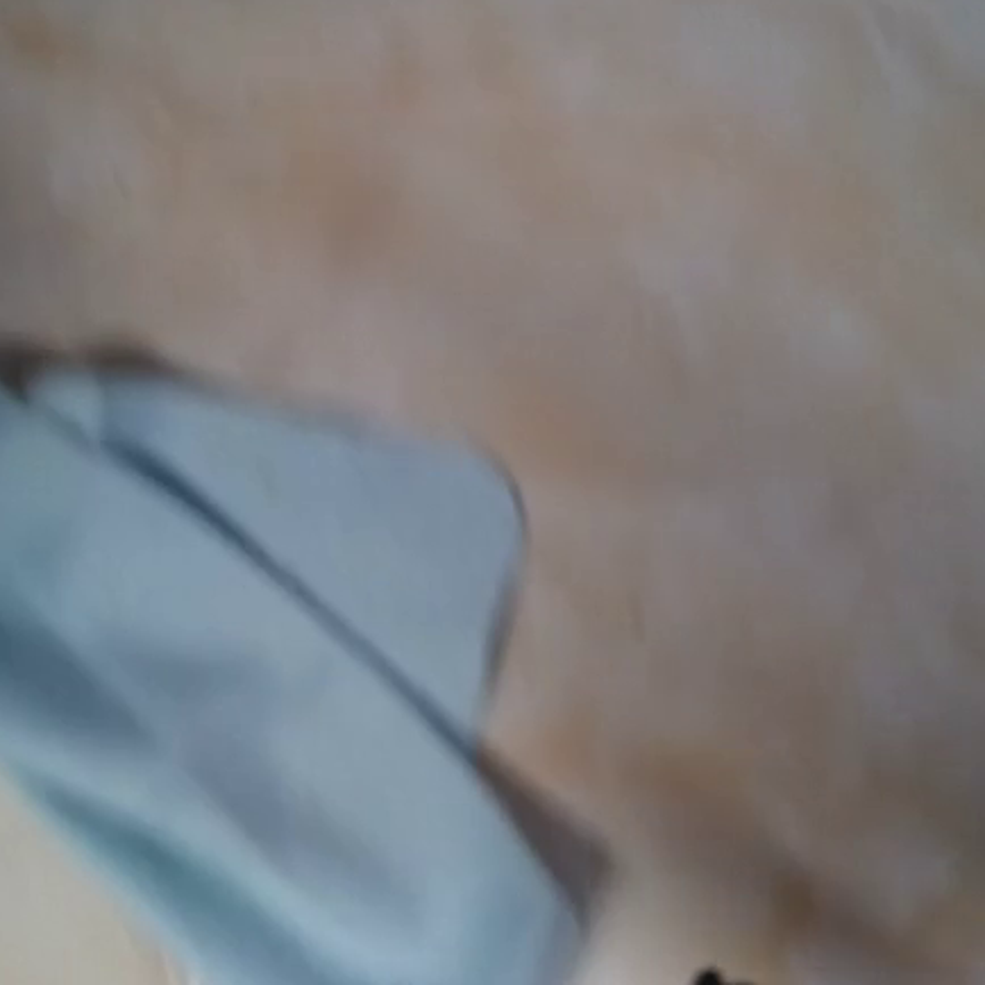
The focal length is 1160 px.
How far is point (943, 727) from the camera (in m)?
0.133
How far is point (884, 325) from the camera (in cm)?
13.9
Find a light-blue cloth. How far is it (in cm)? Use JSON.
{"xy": [207, 611], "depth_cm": 15.8}
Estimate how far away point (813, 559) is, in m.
0.139
